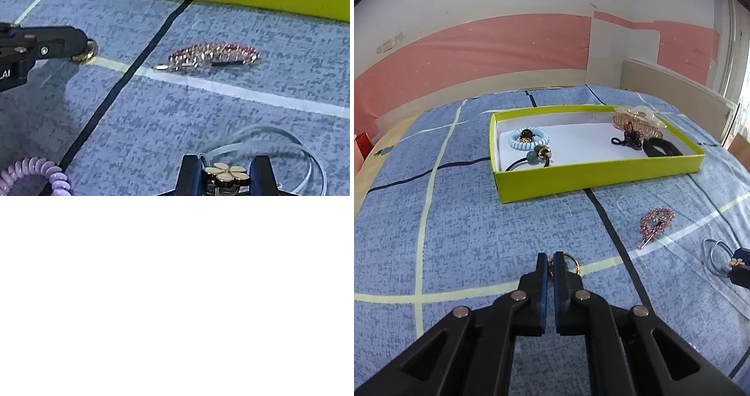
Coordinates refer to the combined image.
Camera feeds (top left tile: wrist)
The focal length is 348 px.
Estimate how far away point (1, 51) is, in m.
0.146
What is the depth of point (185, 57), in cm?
20.1
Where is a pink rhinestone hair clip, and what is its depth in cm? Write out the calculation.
Pixel: (210, 56)
Opposite edges: (167, 59), (256, 51)
Apparent size = √((256 − 167)² + (59 − 51)²) = 89 px
Physical size ≈ 5.2 cm
Distance from the camera = focal length × physical size ÷ apparent size = 348 × 5.2 ÷ 89 = 20.3 cm
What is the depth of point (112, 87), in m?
0.197
